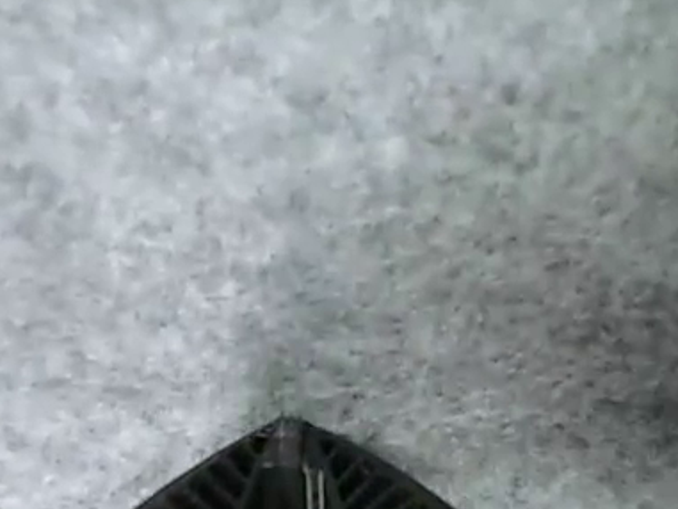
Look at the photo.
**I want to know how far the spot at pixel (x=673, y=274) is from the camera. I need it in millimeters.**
About 107 mm.

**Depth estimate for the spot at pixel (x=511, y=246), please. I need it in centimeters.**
That's 10.6 cm.

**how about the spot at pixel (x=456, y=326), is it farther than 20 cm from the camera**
no

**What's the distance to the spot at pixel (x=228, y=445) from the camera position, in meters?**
About 0.111 m from the camera.

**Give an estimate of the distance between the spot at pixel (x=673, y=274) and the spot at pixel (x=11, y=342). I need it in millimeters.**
The distance is about 89 mm.

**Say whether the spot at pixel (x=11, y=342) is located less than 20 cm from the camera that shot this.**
yes

